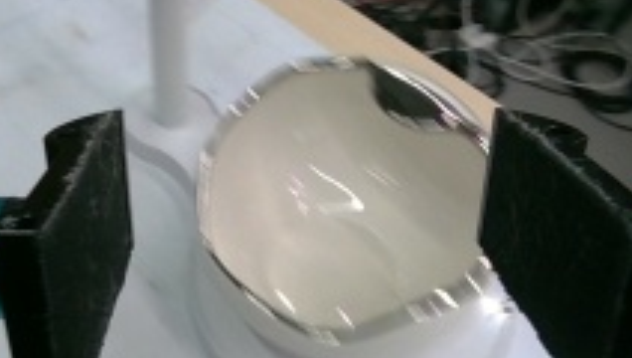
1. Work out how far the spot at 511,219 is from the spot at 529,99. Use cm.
About 151.3 centimeters.
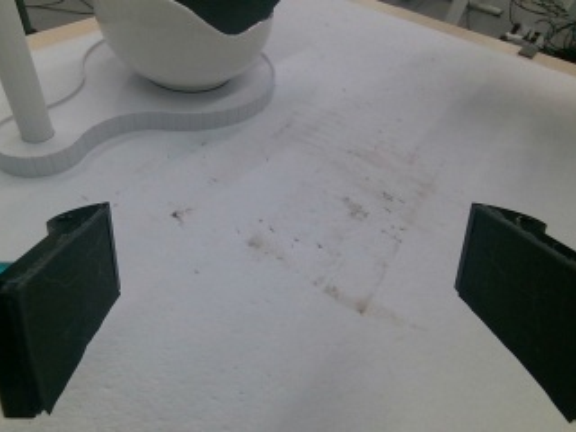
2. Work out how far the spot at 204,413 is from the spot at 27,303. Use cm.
About 11.6 centimeters.
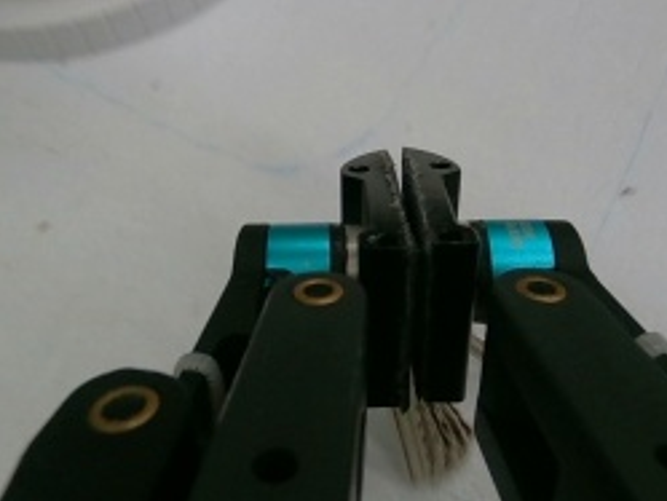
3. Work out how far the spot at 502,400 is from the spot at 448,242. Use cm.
About 2.4 centimeters.
